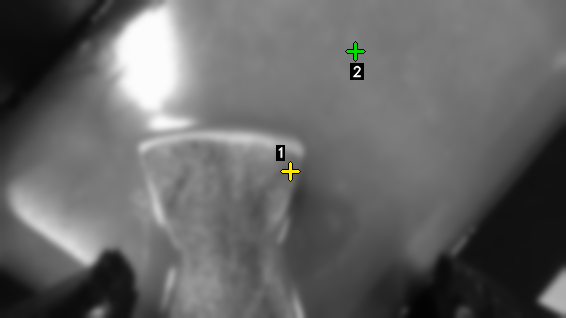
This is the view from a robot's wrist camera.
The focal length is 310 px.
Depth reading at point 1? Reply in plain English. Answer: From the lens, point 1 is about 4.0 in away.
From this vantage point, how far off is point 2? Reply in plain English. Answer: The depth of point 2 is 5.1 in.
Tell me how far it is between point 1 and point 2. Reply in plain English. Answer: The distance of point 1 from point 2 is about 2.5 in.
